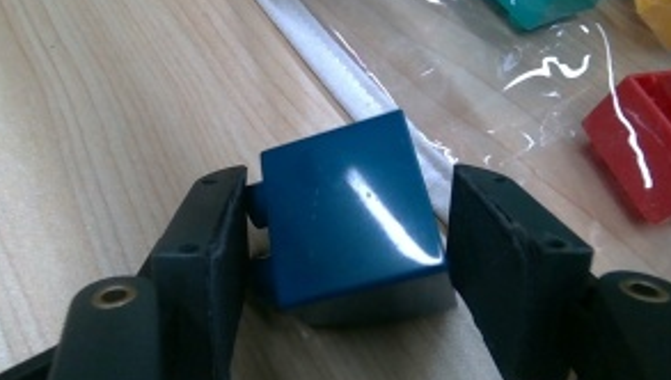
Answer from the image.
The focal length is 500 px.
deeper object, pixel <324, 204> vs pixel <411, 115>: Pixel <411, 115>
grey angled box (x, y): Grey angled box not found
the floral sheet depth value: No floral sheet visible
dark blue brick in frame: Yes
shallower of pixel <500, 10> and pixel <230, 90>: Pixel <230, 90>
